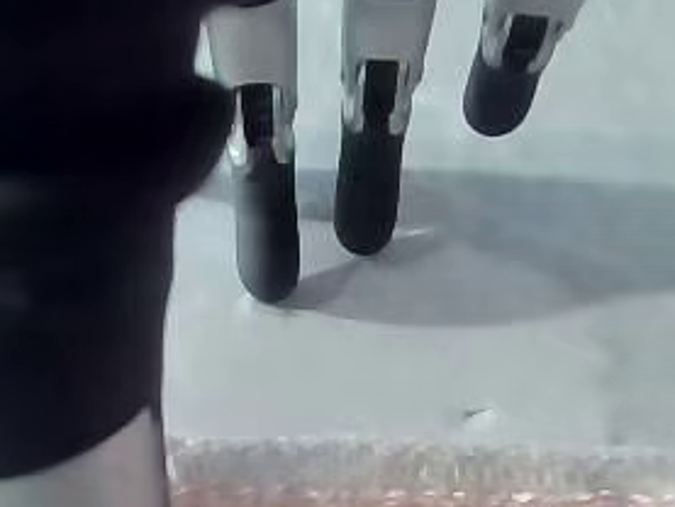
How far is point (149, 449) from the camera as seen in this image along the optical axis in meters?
0.07

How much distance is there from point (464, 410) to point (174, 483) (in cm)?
7.0

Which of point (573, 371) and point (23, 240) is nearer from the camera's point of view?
point (23, 240)

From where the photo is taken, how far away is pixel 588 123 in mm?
208

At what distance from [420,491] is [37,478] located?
12.0 cm

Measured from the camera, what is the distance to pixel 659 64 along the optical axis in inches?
8.57

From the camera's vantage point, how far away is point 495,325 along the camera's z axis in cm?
18.5

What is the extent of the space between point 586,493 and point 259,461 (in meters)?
0.08

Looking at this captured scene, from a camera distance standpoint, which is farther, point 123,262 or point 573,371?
point 573,371

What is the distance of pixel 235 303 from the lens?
0.18m

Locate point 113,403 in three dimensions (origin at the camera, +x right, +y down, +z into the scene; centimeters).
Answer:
(-2.0, 1.3, 6.4)

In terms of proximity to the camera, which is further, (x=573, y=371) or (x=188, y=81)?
(x=573, y=371)

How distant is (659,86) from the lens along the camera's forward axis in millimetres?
215

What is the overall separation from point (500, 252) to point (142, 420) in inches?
5.44

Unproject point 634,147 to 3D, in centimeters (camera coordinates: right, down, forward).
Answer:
(7.8, -2.8, 20.8)

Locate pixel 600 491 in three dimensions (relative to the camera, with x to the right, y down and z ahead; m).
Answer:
(0.061, 0.055, 0.173)

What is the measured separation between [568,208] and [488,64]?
0.182 feet

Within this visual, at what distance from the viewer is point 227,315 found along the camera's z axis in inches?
6.86

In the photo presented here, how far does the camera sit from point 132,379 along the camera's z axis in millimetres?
65

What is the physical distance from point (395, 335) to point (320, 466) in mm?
37

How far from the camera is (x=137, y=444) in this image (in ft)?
0.23
